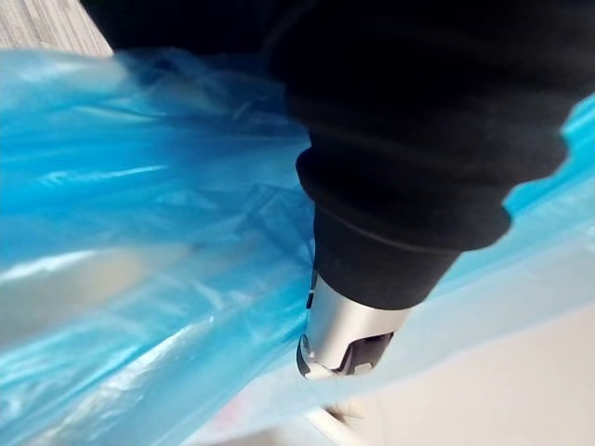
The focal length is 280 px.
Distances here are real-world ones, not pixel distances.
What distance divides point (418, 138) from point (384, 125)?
10 mm

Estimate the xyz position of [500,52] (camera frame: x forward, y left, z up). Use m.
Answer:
(0.098, -0.069, 0.063)

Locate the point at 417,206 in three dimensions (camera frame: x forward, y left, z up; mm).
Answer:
(86, -35, 8)

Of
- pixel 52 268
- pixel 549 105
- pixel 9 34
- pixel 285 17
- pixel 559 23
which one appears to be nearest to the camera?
pixel 285 17

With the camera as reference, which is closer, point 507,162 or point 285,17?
point 285,17

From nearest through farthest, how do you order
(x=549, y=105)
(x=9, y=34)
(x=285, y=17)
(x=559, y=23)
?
(x=285, y=17) < (x=559, y=23) < (x=549, y=105) < (x=9, y=34)

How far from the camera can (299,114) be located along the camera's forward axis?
0.081m

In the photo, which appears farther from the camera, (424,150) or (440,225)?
(440,225)

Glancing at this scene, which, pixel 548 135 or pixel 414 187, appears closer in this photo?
pixel 414 187

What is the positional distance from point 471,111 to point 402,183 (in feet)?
0.105

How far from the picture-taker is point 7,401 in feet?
0.471

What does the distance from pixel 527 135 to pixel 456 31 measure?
5.3 cm

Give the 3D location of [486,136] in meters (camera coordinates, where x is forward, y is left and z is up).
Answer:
(0.094, -0.061, 0.032)

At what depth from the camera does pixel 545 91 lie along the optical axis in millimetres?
108

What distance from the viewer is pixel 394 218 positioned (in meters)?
0.086

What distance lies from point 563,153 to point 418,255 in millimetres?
83

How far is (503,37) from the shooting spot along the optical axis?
9.6 centimetres

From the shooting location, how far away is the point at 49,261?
15.2cm

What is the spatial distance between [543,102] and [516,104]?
0.060ft

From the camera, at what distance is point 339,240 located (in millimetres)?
130

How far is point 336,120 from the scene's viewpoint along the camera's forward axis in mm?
81

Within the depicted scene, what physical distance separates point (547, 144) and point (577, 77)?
0.090 ft

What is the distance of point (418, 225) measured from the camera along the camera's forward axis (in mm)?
89
